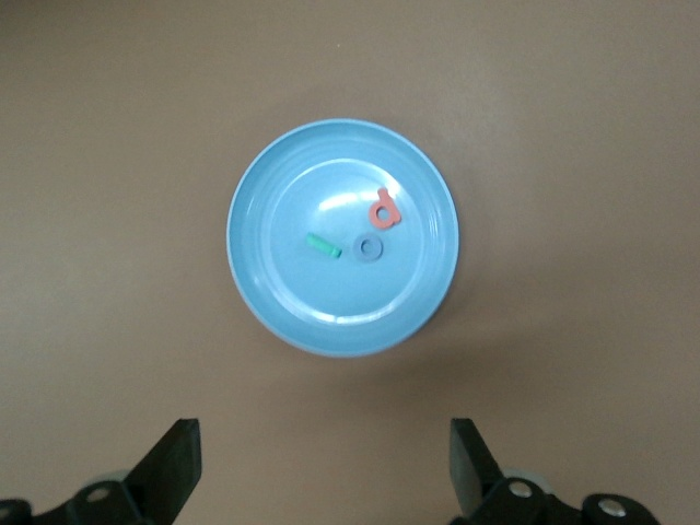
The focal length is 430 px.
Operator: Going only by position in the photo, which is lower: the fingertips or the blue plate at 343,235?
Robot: the fingertips
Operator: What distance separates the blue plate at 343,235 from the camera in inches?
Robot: 14.7 inches
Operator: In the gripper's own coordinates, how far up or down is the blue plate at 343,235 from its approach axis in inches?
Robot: 2.8 inches up
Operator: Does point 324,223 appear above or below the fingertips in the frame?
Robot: above
